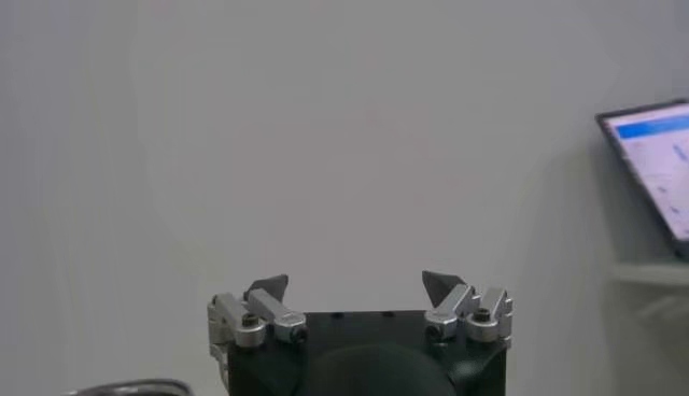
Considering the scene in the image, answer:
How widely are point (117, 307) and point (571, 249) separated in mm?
775

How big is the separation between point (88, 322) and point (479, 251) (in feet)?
2.226

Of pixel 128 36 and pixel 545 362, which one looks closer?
pixel 545 362

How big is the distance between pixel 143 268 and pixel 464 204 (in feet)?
1.843

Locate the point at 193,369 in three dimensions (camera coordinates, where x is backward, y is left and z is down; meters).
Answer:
(-0.596, 0.260, 0.280)

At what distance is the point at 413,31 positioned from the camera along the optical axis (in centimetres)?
62.7

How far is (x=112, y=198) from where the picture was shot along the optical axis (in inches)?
24.50

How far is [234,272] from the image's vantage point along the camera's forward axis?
607 millimetres

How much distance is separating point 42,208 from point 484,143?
78.7 centimetres

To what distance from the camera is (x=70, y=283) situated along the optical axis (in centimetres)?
61.0

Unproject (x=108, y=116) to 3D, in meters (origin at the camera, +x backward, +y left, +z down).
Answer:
(-0.635, 0.432, -0.159)

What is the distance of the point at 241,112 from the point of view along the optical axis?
0.627 metres

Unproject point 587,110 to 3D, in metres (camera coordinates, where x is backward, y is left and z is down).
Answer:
(-0.610, -0.417, -0.164)

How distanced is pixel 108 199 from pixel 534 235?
29.10 inches

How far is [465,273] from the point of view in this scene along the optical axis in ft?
1.930

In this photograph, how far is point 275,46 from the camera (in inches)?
24.66

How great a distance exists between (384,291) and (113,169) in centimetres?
52.3

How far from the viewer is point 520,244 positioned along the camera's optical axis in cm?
58.9

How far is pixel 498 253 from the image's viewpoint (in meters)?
0.589
